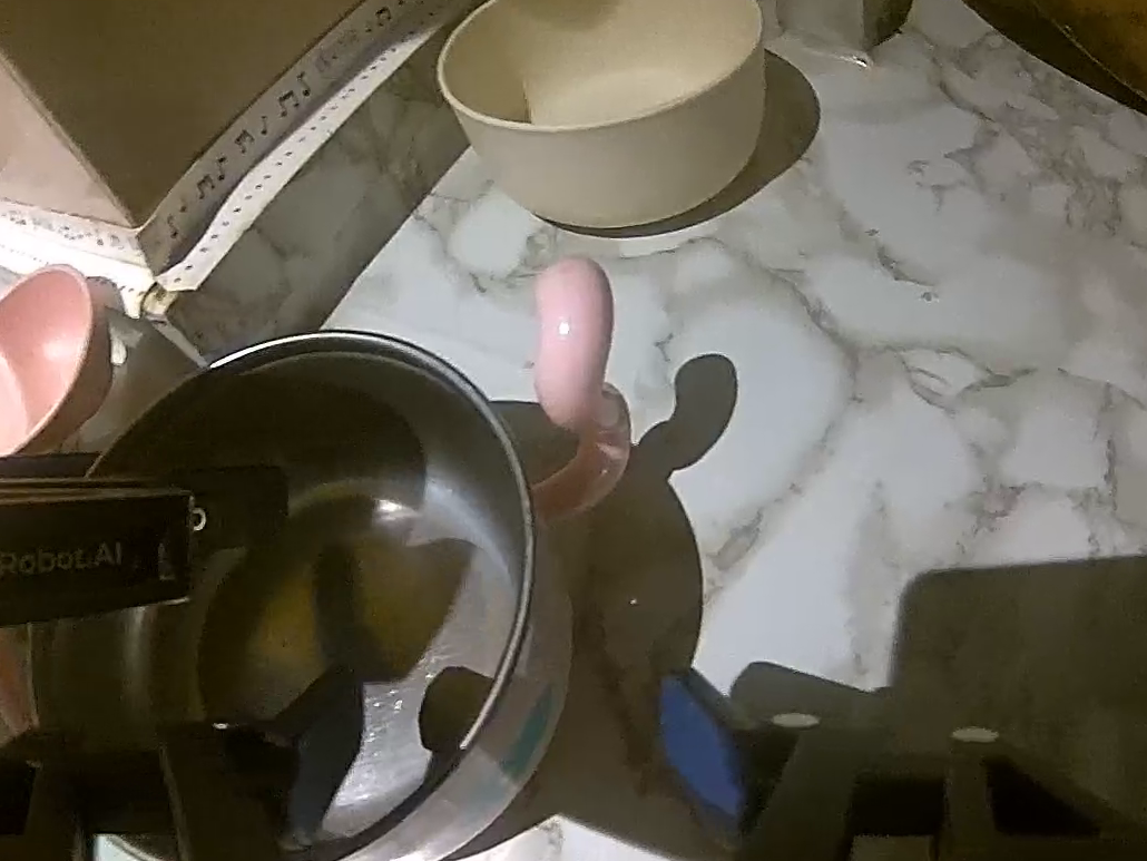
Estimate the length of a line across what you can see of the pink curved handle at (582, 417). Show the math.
True size ≈ 5.5 cm
Edges: (582, 512), (584, 260)
Size in the image = √((584 − 582)² + (512 − 260)²) = 252 px
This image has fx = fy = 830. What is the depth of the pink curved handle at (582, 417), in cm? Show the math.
Depth = focal length × true size ÷ size in the image = 830 × 5.5 ÷ 252 = 18.1 cm
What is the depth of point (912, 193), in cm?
25.8
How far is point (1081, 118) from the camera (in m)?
0.255
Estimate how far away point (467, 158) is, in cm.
32.4
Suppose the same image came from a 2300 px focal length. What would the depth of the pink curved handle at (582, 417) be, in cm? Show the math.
Depth = focal length × true size ÷ size in the image = 2300 × 5.5 ÷ 252 = 50.2 cm
